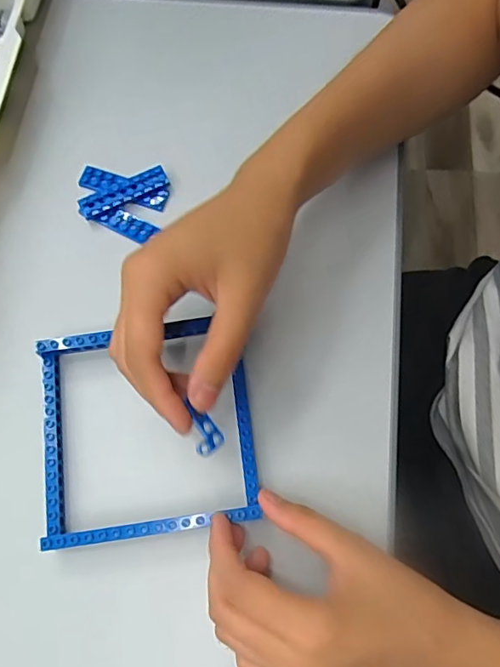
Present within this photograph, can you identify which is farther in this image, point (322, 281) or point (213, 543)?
point (322, 281)

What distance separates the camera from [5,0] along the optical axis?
1.326 ft

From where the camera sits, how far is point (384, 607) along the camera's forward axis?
8.92 inches

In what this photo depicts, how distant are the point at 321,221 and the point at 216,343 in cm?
13.5

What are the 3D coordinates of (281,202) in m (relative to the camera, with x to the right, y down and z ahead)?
(0.016, -0.062, 0.276)

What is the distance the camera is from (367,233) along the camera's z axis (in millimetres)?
357

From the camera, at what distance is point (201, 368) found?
256mm

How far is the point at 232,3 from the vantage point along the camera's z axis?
1.458 ft

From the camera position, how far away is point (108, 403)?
1.053 feet

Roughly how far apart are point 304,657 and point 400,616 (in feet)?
0.16

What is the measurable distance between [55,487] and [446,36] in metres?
0.37

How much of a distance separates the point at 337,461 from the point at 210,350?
0.397 ft

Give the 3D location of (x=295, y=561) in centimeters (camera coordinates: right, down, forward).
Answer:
(2.7, 14.2, 28.8)

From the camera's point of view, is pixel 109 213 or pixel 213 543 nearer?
pixel 213 543

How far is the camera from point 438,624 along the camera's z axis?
232mm

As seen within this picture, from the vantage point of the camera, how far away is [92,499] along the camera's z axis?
0.962 ft

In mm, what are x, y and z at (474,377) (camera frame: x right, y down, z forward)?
(182, 43, 413)

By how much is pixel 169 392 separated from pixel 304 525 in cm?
10.2

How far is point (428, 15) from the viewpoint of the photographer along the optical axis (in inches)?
14.11

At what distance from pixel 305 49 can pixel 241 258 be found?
28.0cm
